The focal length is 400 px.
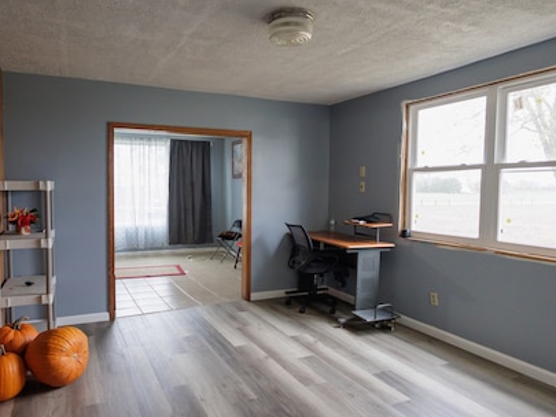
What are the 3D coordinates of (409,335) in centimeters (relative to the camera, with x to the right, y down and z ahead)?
(118, 116, 377)

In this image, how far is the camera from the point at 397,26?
2626 mm

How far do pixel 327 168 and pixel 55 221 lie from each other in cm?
317

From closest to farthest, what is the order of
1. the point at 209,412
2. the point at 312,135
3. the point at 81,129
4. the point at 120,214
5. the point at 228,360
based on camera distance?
the point at 209,412
the point at 228,360
the point at 81,129
the point at 312,135
the point at 120,214

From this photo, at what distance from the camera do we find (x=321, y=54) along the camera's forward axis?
3097 millimetres

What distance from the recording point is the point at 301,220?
16.3 feet

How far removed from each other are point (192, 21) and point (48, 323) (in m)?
2.42

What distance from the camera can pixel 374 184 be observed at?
14.4ft

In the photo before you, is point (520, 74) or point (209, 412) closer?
point (209, 412)

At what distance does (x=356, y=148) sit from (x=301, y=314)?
6.41ft

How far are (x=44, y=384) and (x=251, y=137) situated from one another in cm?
315

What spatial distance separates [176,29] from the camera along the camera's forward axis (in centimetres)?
254

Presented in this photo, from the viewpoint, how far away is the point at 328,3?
2.26 meters

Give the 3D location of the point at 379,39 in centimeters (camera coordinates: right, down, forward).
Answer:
(68, -116, 283)

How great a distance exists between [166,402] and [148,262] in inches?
180

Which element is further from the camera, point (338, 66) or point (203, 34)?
point (338, 66)

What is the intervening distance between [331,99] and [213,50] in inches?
83.1

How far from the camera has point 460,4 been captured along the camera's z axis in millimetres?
2354

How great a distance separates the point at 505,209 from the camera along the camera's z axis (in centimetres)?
332

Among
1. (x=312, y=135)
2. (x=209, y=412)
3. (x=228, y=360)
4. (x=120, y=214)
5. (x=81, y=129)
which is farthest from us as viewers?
(x=120, y=214)

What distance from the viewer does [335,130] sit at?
16.4 feet

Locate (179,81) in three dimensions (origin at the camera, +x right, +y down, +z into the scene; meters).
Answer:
(-0.97, -1.23, 3.79)
